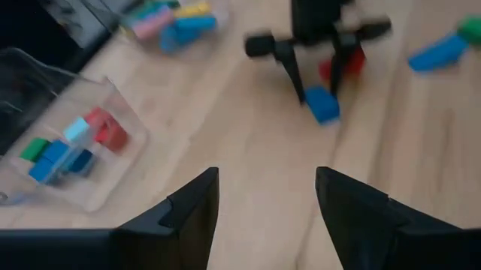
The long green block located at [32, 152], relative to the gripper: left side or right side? Left.
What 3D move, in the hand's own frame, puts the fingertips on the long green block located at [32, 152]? Left: 13.1 inches, down: 3.7 inches, forward: 9.5 inches.
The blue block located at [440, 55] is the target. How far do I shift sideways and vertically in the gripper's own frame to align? Right: 10.7 inches, up: 1.9 inches.
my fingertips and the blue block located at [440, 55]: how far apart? 15.2 inches.
